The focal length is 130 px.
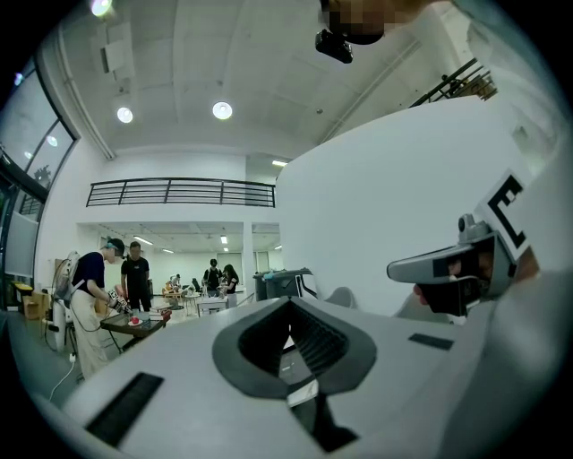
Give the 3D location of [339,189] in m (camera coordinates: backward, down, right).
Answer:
(-1.704, -0.550, 0.730)

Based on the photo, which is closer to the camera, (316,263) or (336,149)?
(336,149)

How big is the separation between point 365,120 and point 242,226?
6097mm

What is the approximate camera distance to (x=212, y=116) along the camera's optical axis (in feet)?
10.88

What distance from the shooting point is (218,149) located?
3754 millimetres

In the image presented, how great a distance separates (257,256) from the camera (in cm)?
676.8

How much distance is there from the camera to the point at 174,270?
506.6cm

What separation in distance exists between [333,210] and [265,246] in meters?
5.32

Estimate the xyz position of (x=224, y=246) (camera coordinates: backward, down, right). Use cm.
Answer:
(-576.7, 76.4, -279.3)

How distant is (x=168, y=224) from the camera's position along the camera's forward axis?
9.309ft

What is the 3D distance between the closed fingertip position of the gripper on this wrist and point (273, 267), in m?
6.94

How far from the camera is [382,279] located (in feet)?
3.75

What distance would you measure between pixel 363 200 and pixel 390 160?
514 mm

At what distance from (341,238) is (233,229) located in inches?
130.92

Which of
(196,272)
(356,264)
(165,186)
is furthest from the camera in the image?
(196,272)

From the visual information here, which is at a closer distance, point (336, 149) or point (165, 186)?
point (336, 149)

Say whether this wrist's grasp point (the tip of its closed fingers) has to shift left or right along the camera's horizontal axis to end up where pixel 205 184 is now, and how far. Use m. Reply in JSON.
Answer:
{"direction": "left", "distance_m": 2.265}

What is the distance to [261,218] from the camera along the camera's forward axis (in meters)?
3.57

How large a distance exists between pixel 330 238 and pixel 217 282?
117.22 inches

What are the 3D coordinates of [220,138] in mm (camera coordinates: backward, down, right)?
(-3673, -3029, -2145)

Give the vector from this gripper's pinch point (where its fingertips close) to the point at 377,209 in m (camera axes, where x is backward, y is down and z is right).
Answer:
(-1.117, -0.270, 0.941)

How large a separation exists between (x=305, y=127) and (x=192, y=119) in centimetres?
416.6

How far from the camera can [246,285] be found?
2.99 m

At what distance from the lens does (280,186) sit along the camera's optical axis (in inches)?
142.32

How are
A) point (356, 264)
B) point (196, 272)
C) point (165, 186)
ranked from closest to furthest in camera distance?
point (356, 264) < point (165, 186) < point (196, 272)

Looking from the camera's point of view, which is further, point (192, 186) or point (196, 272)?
point (196, 272)

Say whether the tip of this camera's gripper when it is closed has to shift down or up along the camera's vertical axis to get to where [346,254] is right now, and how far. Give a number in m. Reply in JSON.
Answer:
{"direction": "down", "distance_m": 0.249}
